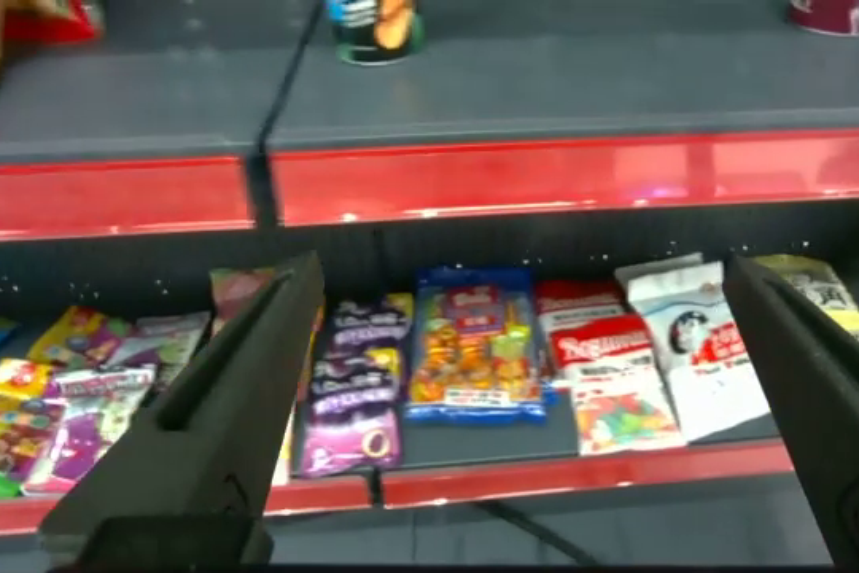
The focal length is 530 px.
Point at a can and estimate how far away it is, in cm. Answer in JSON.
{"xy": [377, 24], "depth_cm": 33.5}
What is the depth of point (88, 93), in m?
0.329
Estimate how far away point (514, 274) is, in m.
0.736
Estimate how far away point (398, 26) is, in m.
0.339
